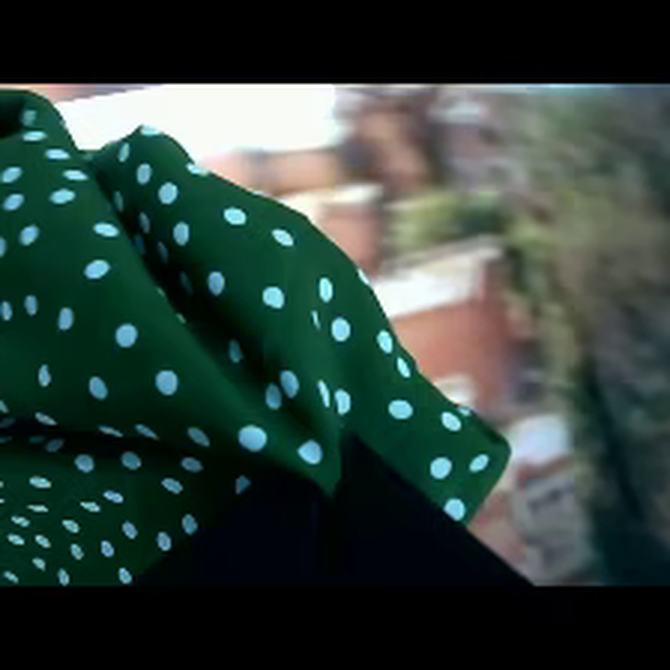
(1) If you stretched a string from point (569, 327) straight to point (581, 390), how long would it be (centimetres)? Format: JSON
Solution: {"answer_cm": 3.7}
(2) what is distance of point (581, 390) to the camera
[centimetres] Format: JSON
Solution: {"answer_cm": 41.1}
(3) Tell me the distance from the viewpoint to point (569, 327). [centimetres] Format: JSON
Solution: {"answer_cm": 41.1}
(4) Give me the range from the camera to point (408, 186). [centimetres] Format: JSON
Solution: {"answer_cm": 38.3}
(5) What depth would a depth sensor at the camera report for point (489, 405) (centimetres)? Format: JSON
Solution: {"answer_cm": 39.0}
